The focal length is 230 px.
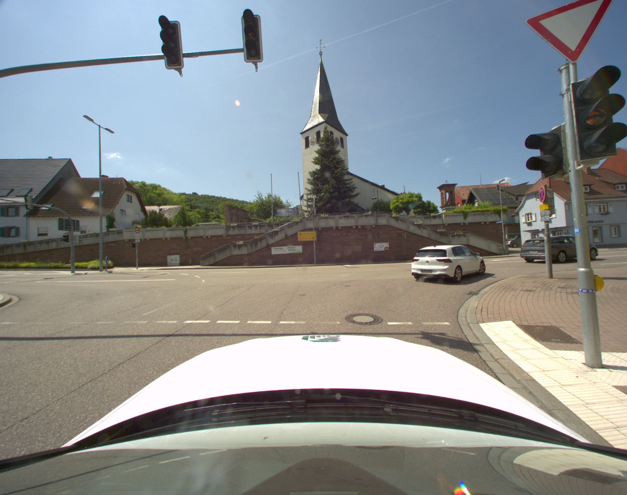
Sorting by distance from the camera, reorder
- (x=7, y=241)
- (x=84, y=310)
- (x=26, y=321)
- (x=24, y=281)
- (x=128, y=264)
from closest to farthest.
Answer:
1. (x=26, y=321)
2. (x=84, y=310)
3. (x=24, y=281)
4. (x=128, y=264)
5. (x=7, y=241)

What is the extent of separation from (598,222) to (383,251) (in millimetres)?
26139

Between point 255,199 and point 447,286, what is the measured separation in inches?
1730

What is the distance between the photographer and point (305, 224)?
86.2ft

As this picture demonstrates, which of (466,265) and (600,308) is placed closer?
(600,308)

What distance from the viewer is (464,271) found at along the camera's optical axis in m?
9.42

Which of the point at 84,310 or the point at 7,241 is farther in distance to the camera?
the point at 7,241

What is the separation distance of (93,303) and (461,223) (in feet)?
109

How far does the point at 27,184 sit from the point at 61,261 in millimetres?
17270

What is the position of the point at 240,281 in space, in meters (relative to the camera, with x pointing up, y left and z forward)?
(-1.75, 3.86, 11.73)

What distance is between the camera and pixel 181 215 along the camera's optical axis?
4899cm

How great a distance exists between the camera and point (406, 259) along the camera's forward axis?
84.0 ft

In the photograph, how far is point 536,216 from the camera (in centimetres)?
3201

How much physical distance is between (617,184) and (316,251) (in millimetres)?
37690

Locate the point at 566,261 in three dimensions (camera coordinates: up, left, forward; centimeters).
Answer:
(-94, -1501, 1417)

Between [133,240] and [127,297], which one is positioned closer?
[127,297]

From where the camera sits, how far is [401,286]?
28.2ft

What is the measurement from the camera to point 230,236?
29.7 m

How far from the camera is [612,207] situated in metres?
27.7

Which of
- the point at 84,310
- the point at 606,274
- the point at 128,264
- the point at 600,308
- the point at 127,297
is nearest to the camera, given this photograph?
the point at 600,308

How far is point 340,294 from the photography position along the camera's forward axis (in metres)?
7.47

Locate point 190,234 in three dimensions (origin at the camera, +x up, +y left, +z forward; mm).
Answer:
(1393, 15914, 29200)

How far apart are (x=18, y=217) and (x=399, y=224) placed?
51.2 metres
